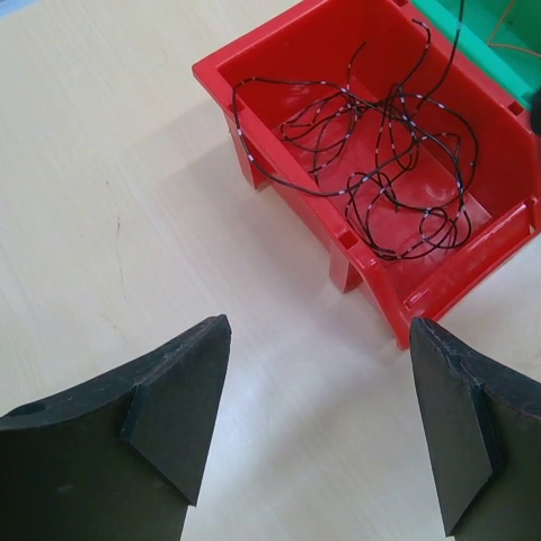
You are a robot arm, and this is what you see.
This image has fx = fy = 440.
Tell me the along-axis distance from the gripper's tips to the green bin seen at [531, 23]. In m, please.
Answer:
0.255 metres.
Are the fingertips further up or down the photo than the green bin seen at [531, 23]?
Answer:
Down.
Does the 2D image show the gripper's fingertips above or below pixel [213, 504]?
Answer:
Above.
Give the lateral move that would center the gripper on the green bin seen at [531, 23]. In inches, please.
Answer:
5.8 inches to the right.
